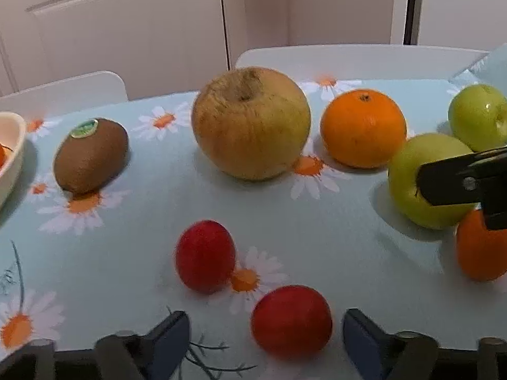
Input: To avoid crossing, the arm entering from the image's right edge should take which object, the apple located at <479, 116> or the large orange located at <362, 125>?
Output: the apple
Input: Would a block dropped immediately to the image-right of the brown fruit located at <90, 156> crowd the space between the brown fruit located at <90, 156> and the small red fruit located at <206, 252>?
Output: yes
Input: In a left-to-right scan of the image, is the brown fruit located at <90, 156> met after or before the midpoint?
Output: before
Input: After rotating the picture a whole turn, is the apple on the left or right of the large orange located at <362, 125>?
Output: right
